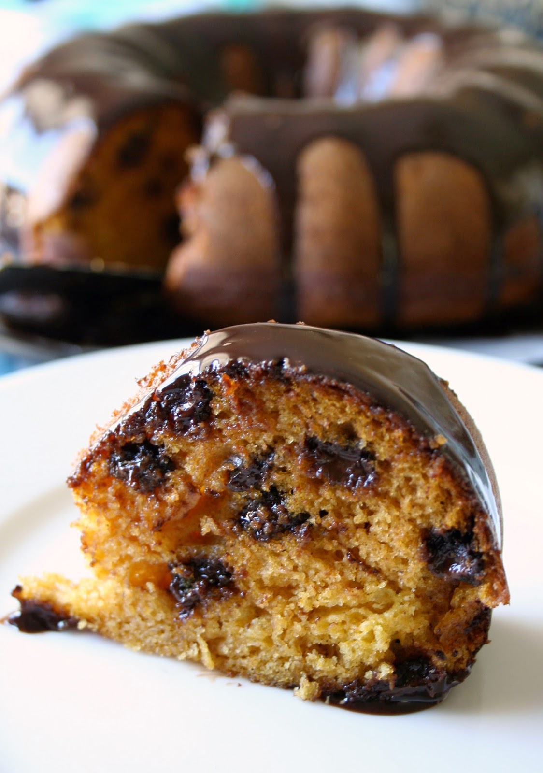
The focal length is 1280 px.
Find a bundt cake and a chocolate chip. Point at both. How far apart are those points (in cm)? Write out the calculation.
Bundt cake: pixel (289, 520), depth ≈ 25.0 cm
Chocolate chip: pixel (268, 517), depth ≈ 25.1 cm
Offset across the image ≈ 0.4 cm
Depth offset = 25.1 - 25.0 = 0.1 cm
Distance = √(offset across the image² + depth offset²) = √(0.4² + 0.1²) = 0.4 cm
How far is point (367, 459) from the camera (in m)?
0.241
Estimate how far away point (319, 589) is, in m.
0.252
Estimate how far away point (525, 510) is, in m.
0.302
